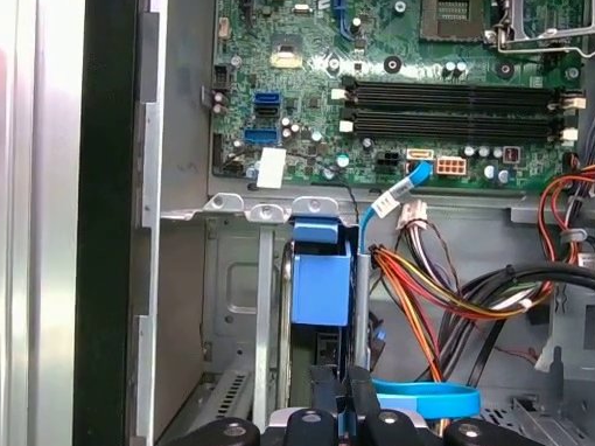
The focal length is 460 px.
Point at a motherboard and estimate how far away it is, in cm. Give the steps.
Location: (383, 47)
Edges: (216, 51), (582, 57)
Size in pixels = sqrt((582 - 216)^2 + (57 - 51)^2) = 366 px
Physical size: about 24.2 cm
Depth = focal length * physical size / size in pixels = 460 * 24.2 / 366 = 30.4 cm
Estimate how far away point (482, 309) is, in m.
0.251
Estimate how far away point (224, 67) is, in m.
0.304
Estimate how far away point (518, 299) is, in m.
0.270
